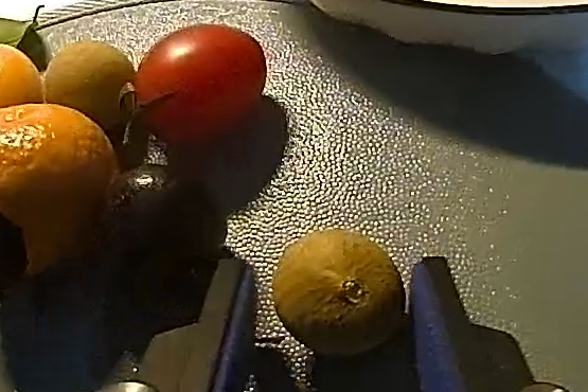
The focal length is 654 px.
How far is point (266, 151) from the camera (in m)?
0.161
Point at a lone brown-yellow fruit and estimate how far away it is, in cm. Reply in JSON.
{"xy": [340, 289], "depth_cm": 11.1}
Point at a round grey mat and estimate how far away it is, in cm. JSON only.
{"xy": [499, 176], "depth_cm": 14.6}
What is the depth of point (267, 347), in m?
0.127
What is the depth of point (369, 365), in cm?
12.1
